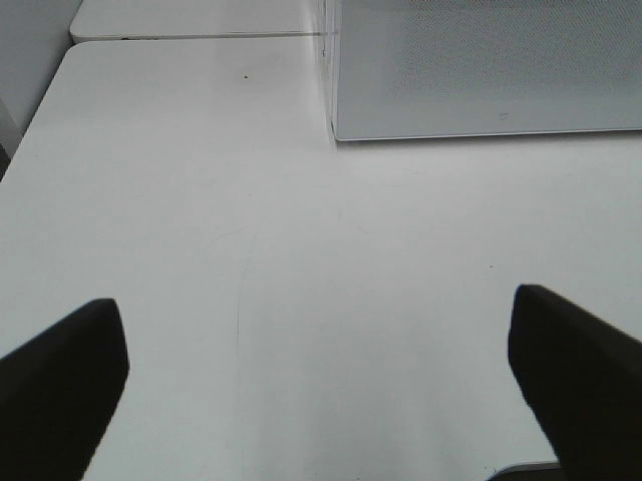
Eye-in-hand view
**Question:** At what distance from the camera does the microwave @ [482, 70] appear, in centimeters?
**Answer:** about 46.7 cm

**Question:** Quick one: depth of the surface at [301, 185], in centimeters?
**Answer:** about 49.6 cm

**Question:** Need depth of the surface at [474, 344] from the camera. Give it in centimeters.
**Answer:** about 37.6 cm

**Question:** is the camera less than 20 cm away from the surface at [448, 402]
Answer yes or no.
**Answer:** no

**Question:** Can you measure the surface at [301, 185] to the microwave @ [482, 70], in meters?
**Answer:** about 0.203 m

